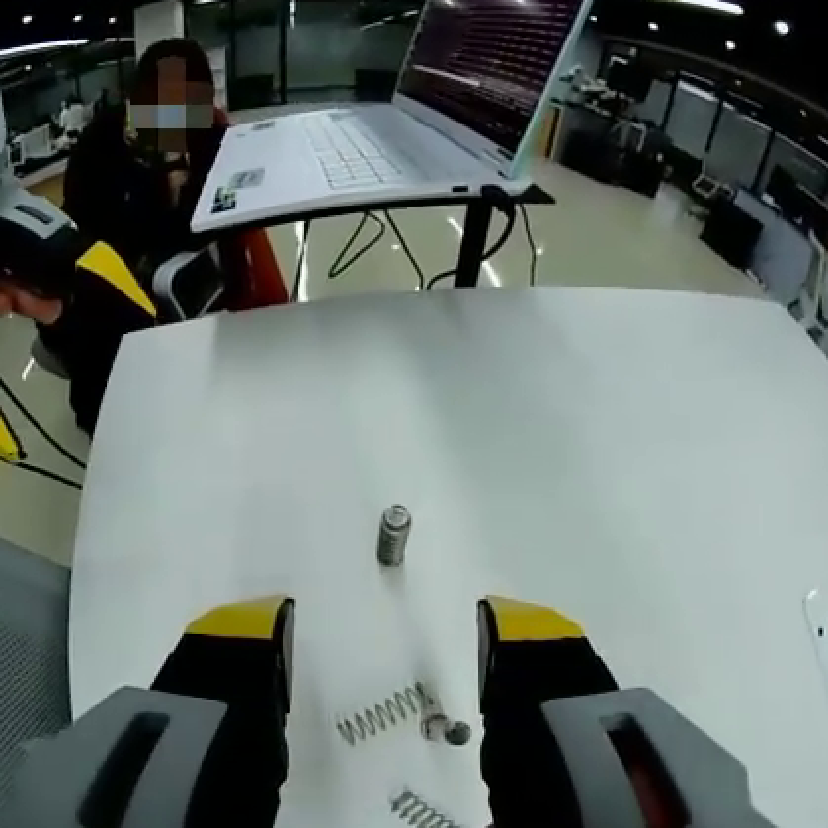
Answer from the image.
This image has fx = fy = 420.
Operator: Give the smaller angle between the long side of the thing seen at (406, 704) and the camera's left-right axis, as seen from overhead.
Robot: Around 33 degrees
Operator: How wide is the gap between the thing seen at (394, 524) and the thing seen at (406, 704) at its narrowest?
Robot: Around 0.072 m
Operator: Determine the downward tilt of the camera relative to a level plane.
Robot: Around 49 degrees
